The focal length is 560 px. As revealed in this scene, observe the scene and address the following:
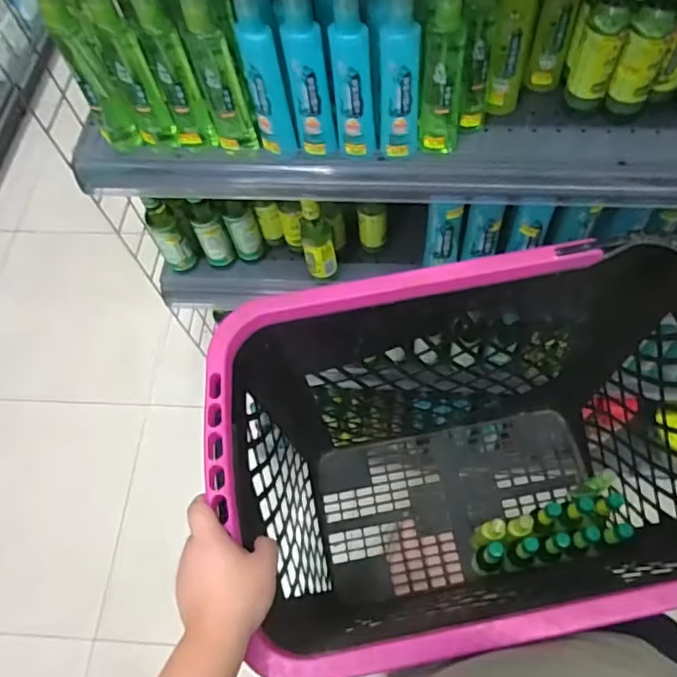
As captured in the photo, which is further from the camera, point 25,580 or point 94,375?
point 94,375

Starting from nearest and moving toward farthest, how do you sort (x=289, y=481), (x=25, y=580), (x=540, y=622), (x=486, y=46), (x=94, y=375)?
(x=540, y=622) < (x=486, y=46) < (x=289, y=481) < (x=25, y=580) < (x=94, y=375)

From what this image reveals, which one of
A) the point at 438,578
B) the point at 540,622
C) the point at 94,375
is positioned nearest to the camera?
the point at 540,622

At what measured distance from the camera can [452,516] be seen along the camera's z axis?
917mm

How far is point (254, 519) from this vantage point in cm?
59.2

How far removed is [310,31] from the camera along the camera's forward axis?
476 millimetres

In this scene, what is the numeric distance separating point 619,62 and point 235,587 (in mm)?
583

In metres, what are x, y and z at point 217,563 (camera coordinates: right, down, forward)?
(-0.100, 0.189, 0.468)

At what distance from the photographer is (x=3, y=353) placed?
1858mm

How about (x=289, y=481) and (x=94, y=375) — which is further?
(x=94, y=375)

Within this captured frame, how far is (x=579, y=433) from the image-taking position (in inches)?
36.21

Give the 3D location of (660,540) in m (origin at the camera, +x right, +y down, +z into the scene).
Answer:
(0.435, 0.273, 0.718)

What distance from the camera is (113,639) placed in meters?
1.358

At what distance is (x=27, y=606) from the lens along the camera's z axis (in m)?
1.670

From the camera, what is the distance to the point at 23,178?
1974 mm

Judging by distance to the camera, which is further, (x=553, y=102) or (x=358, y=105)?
(x=553, y=102)

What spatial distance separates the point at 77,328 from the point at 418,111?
1.789m

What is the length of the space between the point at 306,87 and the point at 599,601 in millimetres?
519

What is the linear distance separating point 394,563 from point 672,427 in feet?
1.542

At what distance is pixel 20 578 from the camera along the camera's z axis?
1.689m

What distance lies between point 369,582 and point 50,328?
155.2cm

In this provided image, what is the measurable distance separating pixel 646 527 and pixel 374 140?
0.635 m

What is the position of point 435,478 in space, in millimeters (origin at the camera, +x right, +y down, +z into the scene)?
(169, 243, 952)
